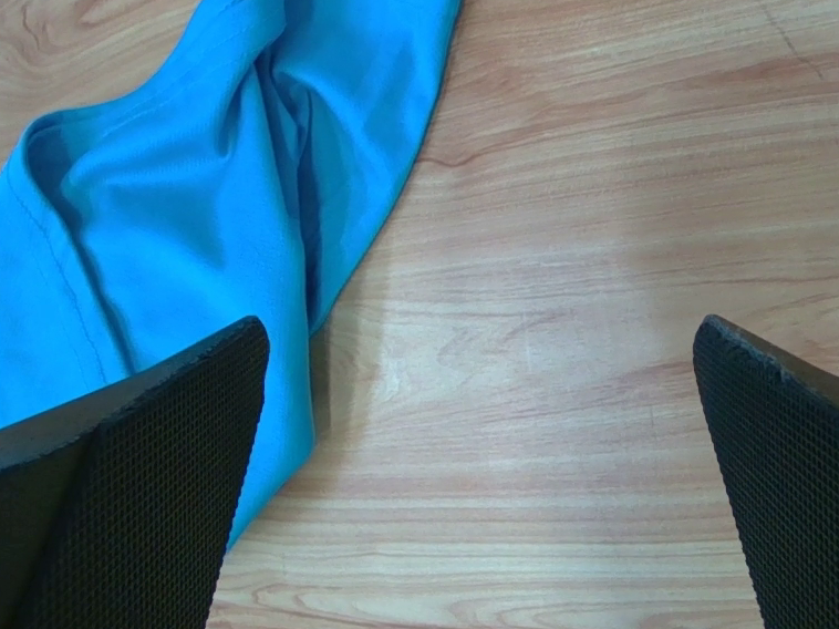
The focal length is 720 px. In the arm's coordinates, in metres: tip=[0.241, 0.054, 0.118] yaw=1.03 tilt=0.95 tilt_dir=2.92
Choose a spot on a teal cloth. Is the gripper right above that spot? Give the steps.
Teal cloth: pixel (179, 213)
Spot straight below the gripper: (614, 289)
Gap right in the image ≈ -0.189 m
Gap up in the image ≈ 0.030 m
Image right, in the arm's axes = (cos(yaw), sin(yaw)) = (cos(1.03), sin(1.03)) = (0.515, 0.857)
Image up, in the arm's axes = (-sin(yaw), cos(yaw)) = (-0.857, 0.515)
Move = gap right × image right + gap up × image up = -0.189 × (0.515, 0.857) + 0.030 × (-0.857, 0.515) = (-0.123, -0.147) m
New position = tip + move = (0.241, 0.054) + (-0.123, -0.147) = (0.118, -0.093) m
Length of the move = √((-0.123)² + (-0.147)²) = 0.192 m
Lined up (within 0.02 m)? 0.192 ≥ 0.02, so no
